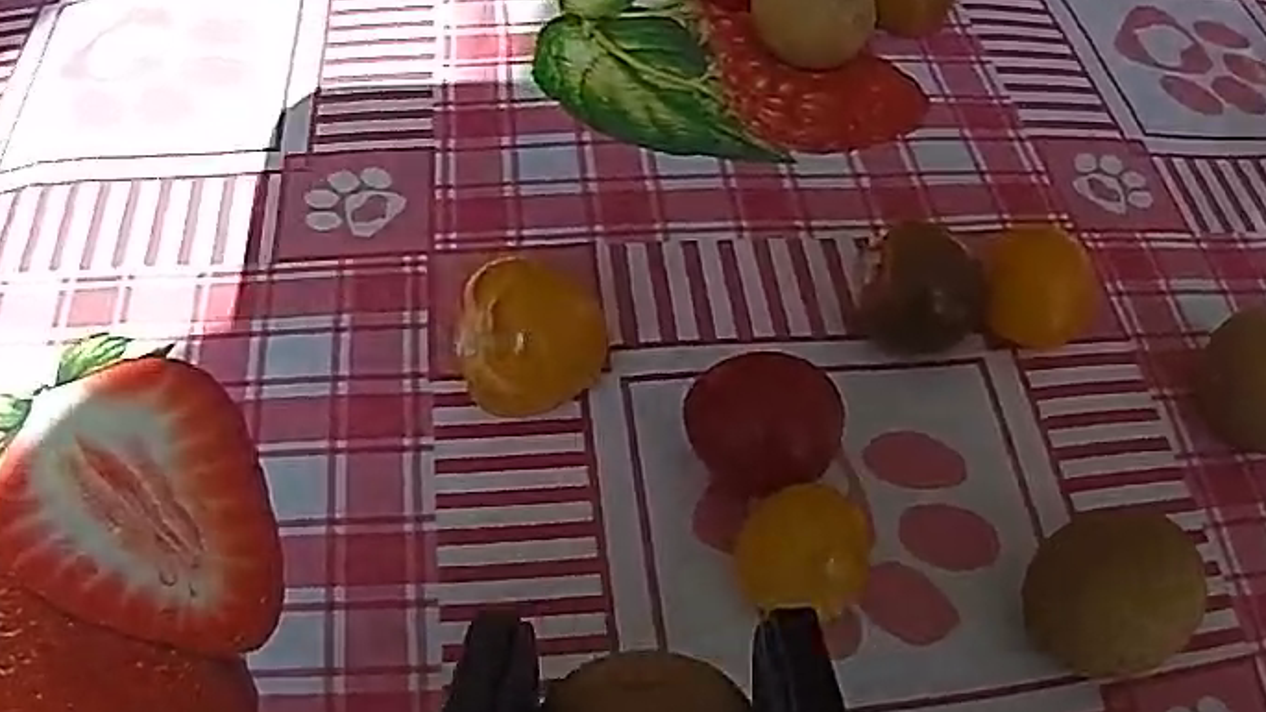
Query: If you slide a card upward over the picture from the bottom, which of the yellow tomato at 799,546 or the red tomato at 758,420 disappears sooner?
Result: The yellow tomato.
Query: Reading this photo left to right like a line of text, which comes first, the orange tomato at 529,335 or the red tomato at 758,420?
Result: The orange tomato.
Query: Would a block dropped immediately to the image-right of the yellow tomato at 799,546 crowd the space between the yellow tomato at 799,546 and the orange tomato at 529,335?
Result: No.
